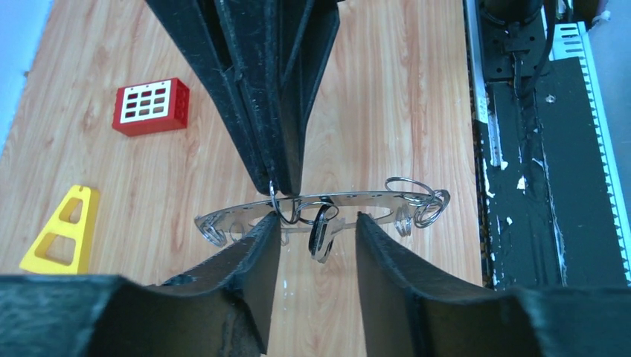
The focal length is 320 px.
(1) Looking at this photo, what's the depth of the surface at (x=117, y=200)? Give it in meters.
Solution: 0.446 meters
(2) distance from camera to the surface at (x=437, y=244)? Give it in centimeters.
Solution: 34.9 centimeters
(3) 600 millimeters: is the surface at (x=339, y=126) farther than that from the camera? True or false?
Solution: False
